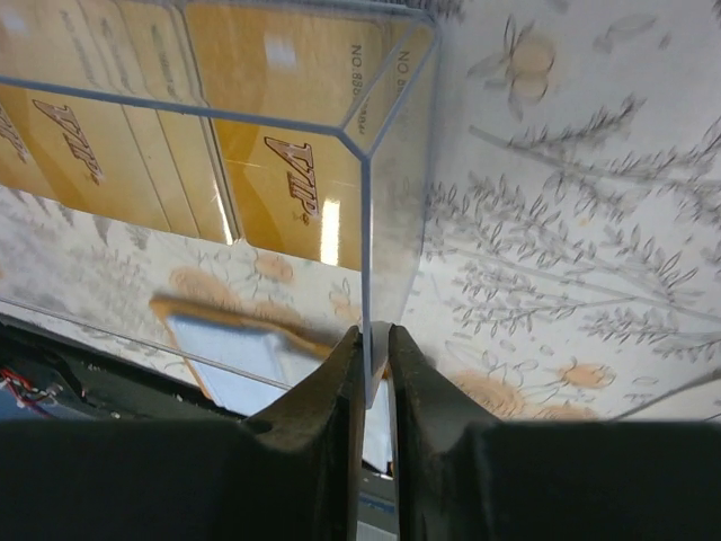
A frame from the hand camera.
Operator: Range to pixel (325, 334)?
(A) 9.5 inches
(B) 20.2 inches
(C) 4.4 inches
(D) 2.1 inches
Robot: (A)
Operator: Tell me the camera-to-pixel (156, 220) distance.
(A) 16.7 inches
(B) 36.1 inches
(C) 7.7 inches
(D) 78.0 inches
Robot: (C)
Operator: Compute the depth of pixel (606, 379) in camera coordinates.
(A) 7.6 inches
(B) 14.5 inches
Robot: (A)
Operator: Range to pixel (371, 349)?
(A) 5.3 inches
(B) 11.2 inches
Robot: (A)
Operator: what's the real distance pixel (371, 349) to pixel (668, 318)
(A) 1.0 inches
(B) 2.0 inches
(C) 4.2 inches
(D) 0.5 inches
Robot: (C)
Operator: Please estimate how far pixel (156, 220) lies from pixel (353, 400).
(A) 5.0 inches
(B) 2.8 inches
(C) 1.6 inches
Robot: (A)
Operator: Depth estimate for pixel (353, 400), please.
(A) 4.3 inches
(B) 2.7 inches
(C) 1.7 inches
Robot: (A)
